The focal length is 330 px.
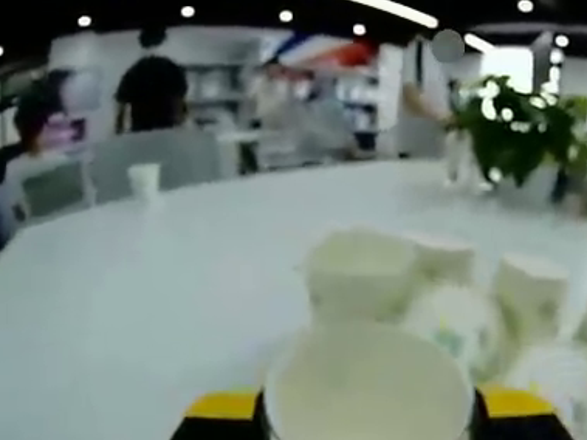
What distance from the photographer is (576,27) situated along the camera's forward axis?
8.663ft

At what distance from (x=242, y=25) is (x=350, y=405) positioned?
559.7cm

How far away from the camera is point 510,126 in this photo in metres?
0.55

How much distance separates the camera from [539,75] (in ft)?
5.00

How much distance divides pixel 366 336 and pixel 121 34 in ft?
17.08

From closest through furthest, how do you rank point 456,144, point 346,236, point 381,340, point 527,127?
point 381,340, point 346,236, point 527,127, point 456,144

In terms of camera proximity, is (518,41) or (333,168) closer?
(333,168)

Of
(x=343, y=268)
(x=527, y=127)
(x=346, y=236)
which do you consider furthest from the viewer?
(x=527, y=127)

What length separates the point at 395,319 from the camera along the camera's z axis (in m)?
0.19

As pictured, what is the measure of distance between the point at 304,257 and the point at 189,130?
84.2 cm

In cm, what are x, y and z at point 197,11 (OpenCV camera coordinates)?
(-161.7, -313.8, 415.4)

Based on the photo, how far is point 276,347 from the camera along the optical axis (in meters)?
0.24

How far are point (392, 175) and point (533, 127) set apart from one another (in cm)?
45.2

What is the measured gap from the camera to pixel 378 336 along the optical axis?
117mm

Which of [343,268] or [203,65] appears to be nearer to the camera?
[343,268]

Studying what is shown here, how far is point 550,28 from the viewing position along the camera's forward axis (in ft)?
9.91

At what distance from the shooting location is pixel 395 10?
3732 millimetres

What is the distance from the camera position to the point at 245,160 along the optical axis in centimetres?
274.5

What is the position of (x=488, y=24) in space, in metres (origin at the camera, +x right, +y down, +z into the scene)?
(2.873, -3.268, 3.918)

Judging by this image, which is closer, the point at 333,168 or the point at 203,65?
the point at 333,168

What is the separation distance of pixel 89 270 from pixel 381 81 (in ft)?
20.62

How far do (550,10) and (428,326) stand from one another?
5191 mm

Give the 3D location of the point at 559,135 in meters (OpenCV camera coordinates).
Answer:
(0.532, -0.193, 0.501)
